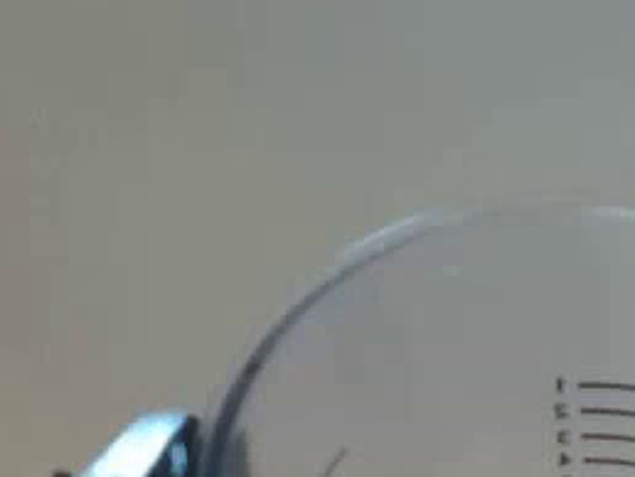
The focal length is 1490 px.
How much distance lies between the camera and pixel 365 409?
5.29 inches

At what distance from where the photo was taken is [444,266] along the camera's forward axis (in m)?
0.13

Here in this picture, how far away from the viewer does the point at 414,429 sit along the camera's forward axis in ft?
0.46

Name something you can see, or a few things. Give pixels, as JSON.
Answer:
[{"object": "glass", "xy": [550, 372]}]

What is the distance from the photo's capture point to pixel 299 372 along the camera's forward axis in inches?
4.93

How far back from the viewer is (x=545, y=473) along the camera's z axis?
0.490ft

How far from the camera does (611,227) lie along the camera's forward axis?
12.7cm

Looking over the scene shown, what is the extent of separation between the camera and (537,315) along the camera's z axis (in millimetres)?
136

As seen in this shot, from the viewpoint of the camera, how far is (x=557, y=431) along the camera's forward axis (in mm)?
146
